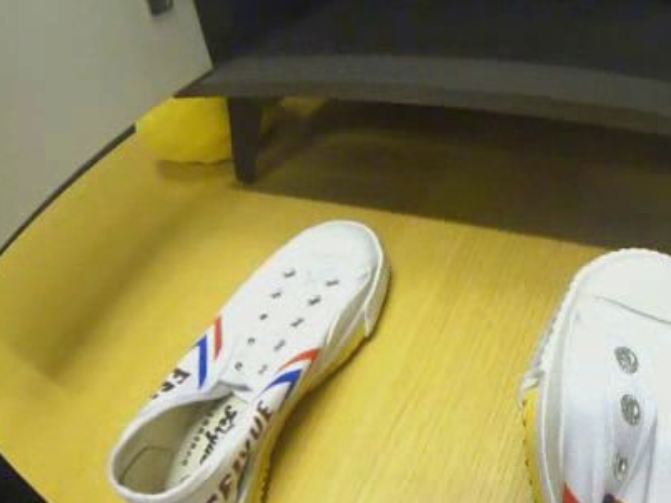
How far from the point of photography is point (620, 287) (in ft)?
0.516

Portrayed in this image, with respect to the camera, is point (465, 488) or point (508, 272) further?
point (508, 272)

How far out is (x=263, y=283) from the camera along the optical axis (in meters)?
0.325

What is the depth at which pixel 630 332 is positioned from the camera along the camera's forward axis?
0.480ft

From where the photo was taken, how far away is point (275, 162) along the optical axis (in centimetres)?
49.5

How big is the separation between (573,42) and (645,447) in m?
0.278

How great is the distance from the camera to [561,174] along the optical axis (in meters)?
0.375

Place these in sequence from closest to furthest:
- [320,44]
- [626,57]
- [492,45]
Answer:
[626,57]
[492,45]
[320,44]

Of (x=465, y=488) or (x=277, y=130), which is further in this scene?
(x=277, y=130)

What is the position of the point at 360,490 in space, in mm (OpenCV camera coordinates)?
(3, 132, 242)

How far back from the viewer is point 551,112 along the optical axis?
0.802 ft

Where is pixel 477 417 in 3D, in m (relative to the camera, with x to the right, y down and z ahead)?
(0.068, 0.096, 0.251)

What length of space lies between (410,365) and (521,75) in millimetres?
193

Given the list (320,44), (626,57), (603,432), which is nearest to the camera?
(603,432)

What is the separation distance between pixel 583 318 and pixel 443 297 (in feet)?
0.548

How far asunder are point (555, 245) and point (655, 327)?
7.25 inches

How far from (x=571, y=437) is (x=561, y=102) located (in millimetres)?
191

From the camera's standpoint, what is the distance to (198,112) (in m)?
0.443

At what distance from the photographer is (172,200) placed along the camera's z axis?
498mm

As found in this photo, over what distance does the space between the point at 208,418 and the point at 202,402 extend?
10mm

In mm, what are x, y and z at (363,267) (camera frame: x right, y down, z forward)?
(17, 11, 317)

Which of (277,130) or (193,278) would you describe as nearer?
(193,278)

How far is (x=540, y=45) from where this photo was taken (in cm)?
29.0
